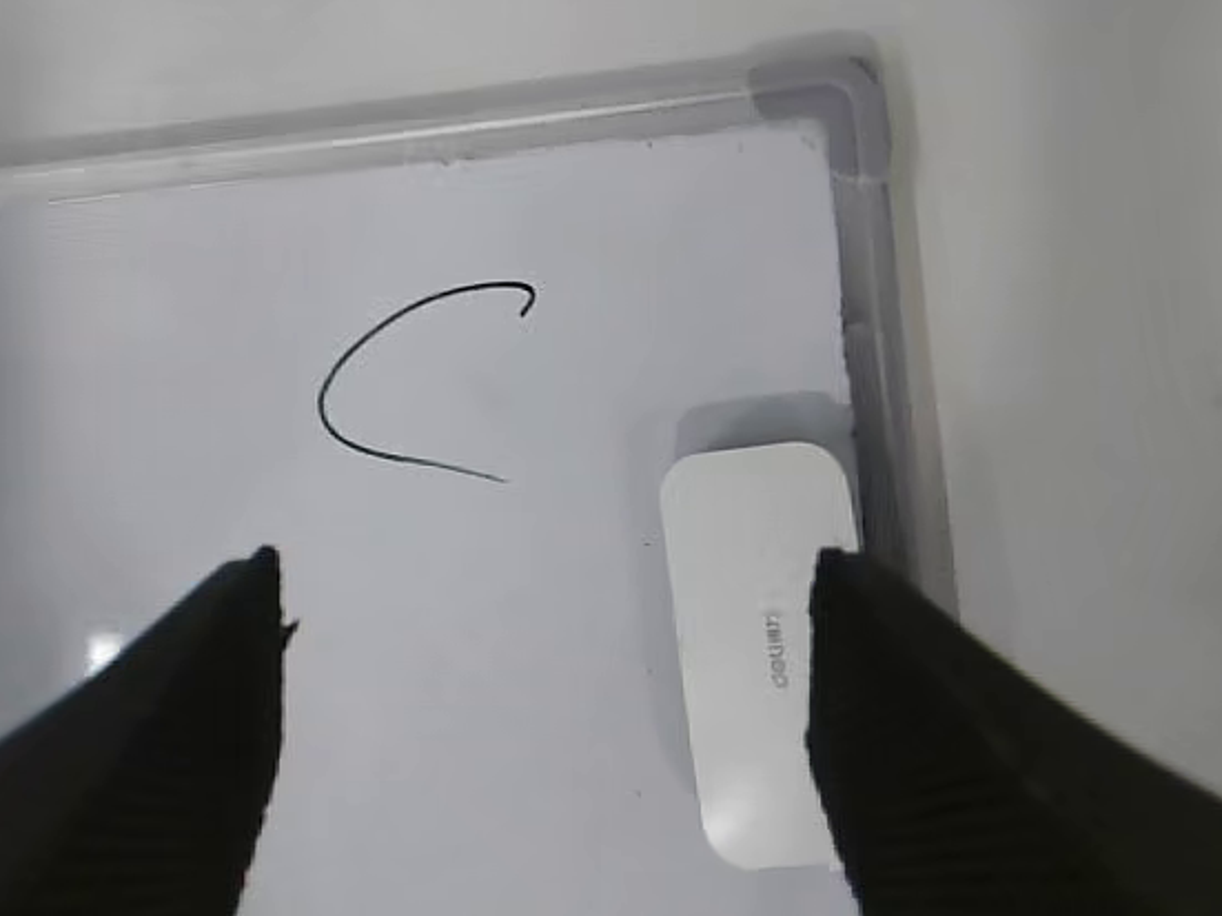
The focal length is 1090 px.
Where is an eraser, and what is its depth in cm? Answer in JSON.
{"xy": [764, 650], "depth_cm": 34.2}
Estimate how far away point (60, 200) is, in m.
0.437
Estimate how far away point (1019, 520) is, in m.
0.367
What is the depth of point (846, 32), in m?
0.389
